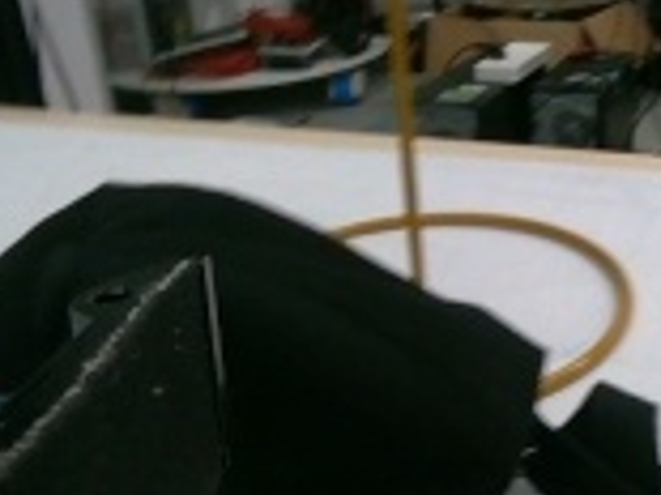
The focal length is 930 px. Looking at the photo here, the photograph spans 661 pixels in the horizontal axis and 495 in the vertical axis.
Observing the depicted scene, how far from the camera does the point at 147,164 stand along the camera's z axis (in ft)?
1.807

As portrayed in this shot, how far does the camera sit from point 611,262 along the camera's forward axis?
352mm

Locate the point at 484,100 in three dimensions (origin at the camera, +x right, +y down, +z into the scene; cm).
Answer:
(28.0, -26.7, 166.9)

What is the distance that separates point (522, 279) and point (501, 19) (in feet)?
8.249

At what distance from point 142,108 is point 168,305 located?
10.139ft

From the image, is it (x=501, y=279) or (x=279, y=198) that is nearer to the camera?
(x=501, y=279)

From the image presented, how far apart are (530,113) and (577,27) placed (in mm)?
861

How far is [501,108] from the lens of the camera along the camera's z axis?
1.720m

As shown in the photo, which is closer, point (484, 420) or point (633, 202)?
point (484, 420)

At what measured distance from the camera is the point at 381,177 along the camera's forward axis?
0.487 metres

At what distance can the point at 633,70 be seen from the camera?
1.919 meters

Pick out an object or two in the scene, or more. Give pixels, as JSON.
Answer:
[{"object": "cap", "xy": [321, 462]}]

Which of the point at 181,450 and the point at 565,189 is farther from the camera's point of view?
the point at 565,189

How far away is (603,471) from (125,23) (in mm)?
3065

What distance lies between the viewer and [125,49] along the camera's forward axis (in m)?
3.101

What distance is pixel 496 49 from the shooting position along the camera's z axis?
185.0 centimetres

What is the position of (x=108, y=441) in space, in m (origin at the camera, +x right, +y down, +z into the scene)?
(-0.018, 0.016, 0.079)

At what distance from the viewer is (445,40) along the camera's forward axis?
2.723m
